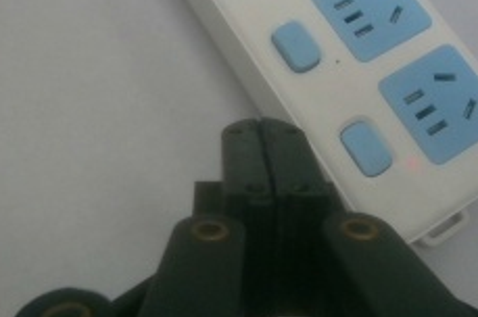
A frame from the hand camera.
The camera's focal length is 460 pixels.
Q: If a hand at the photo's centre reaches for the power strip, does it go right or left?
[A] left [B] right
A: B
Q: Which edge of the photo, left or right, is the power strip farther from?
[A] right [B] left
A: B
